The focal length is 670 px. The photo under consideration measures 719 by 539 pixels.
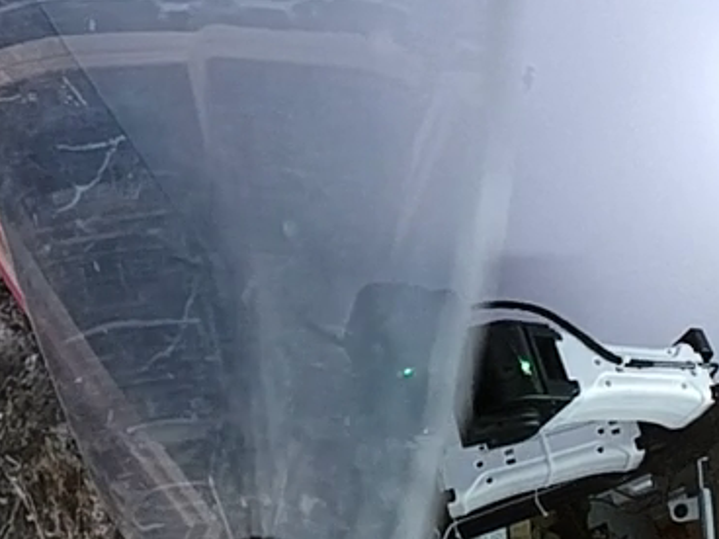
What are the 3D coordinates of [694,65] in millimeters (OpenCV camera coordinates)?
(368, -208, 642)

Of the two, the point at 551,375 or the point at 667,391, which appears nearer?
the point at 551,375

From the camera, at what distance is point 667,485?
2.814 ft

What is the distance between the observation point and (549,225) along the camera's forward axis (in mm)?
741

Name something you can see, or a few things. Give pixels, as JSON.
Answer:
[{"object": "pane", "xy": [233, 227]}]

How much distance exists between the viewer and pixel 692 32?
62.9 centimetres

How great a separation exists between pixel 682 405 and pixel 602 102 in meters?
0.325

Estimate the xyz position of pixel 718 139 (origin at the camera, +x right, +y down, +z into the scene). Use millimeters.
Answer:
(405, -133, 670)

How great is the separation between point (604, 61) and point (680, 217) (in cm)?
20.0

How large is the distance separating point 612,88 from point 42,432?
62.9 centimetres

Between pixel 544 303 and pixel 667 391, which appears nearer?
pixel 667 391

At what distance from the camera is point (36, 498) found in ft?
1.296

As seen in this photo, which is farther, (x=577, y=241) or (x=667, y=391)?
(x=577, y=241)

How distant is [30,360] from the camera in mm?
444

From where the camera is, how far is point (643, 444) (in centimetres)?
59.2

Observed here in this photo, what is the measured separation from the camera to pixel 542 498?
878mm

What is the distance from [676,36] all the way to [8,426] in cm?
71.4

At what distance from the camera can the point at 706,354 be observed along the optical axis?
1.880 feet
